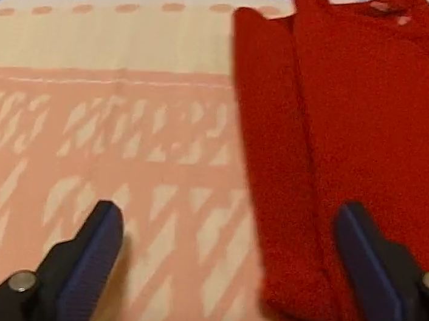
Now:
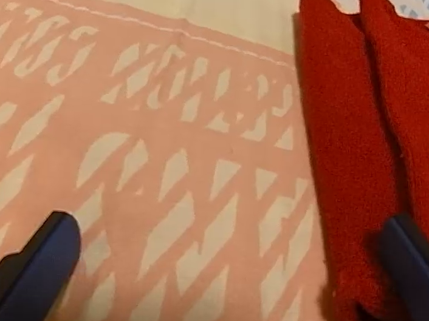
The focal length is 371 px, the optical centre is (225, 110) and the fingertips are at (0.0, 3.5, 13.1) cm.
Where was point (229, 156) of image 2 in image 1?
[167, 181]
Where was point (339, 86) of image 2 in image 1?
[267, 94]
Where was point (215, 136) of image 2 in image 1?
[154, 166]
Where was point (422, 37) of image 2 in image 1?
[361, 21]
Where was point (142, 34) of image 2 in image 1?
[88, 91]
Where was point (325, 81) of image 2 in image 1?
[254, 92]
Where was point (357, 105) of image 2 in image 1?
[286, 109]
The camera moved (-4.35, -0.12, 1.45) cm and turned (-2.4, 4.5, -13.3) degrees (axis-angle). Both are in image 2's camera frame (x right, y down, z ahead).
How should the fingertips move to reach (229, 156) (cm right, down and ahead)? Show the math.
Same point in image 1: (167, 181)
Lens distortion: small
Corrected for the turn = (167, 181) rotated by (2.4, -4.5, 13.3) degrees = (124, 147)
Disparity in x = 124 − 229 = -105 px
Pixels from centre = 124 − 225 = -101 px
Depth = (focal length × move right − pixels from centre × move ahead) ÷ disparity = (371 × (-4.35) − (-101) × 1.45) ÷ (-105) = (-1613.85 − (-146.45)) ÷ (-105) = -1467.4 ÷ (-105) = 14.0 cm
Right of the camera = (x − centre x) × depth ÷ focal length = (229 − 225) × 14.0 ÷ 371 = 0.2 cm
Down from the camera = (y − centre y) × depth ÷ focal length = (156 − 110) × 14.0 ÷ 371 = 1.7 cm
Offset = (right, down, depth) − fingertips = (0.2, 1.7, 14.0) − (0.0, 3.5, 13.1) = (0.2, -1.8, 0.9) cm
Is that point where the fingertips would close? maybe
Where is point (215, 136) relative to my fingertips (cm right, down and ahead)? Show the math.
Same point in image 1: (154, 166)
Lens distortion: small
Corrected for the turn = (154, 166) rotated by (2.4, -4.5, 13.3) degrees = (114, 130)
Disparity in x = 114 − 215 = -101 px
Pixels from centre = 114 − 225 = -111 px
Depth = (focal length × move right − pixels from centre × move ahead) ÷ disparity = (371 × (-4.35) − (-111) × 1.45) ÷ (-101) = (-1613.85 − (-160.95)) ÷ (-101) = -1452.9 ÷ (-101) = 14.4 cm
Right of the camera = (x − centre x) × depth ÷ focal length = (215 − 225) × 14.4 ÷ 371 = -0.4 cm
Down from the camera = (y − centre y) × depth ÷ focal length = (136 − 110) × 14.4 ÷ 371 = 1.0 cm
Offset = (right, down, depth) − fingertips = (-0.4, 1.0, 14.4) − (0.0, 3.5, 13.1) = (-0.4, -2.5, 1.3) cm
Is that point where the fingertips would close? no
